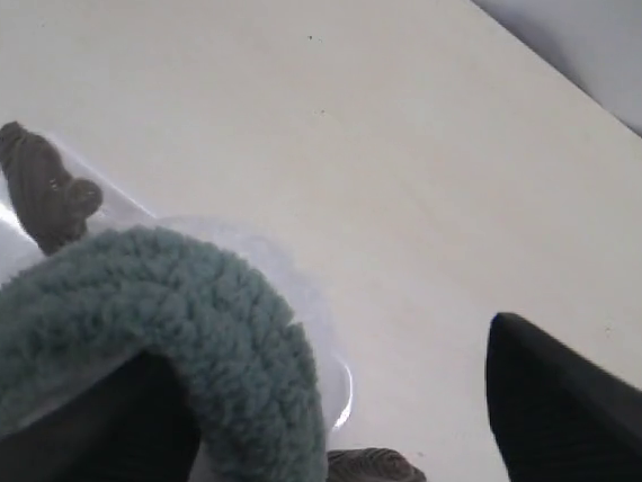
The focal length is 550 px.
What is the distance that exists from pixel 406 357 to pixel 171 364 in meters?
0.297

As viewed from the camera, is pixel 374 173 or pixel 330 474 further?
pixel 374 173

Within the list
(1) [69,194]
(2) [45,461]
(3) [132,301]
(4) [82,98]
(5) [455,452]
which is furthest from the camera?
(5) [455,452]

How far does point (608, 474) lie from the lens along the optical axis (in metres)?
0.066

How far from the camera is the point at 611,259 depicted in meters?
0.445

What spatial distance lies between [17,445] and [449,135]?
0.382 m

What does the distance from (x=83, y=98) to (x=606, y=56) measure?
1.211 ft

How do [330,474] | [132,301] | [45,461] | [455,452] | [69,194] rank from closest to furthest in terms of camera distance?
1. [45,461]
2. [132,301]
3. [69,194]
4. [330,474]
5. [455,452]

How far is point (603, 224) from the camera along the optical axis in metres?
0.447

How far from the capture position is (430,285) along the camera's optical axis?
15.39 inches

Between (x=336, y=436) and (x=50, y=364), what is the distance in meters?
0.277

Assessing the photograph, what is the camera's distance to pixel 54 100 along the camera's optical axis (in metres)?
0.329

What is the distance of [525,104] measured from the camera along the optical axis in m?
0.440

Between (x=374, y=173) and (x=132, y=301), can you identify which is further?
(x=374, y=173)

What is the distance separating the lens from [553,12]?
40.5 centimetres

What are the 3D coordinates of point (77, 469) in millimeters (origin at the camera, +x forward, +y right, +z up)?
(65, -28, -26)

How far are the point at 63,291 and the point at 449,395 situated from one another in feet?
1.064

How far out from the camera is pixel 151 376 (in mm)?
92

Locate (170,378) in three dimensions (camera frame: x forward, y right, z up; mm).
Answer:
(94, -25, -23)

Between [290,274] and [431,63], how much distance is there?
19.5cm

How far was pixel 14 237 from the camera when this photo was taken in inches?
12.24

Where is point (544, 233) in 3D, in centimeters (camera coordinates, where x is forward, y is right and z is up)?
(42.8, 17.2, 0.6)

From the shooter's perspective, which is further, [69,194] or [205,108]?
[205,108]
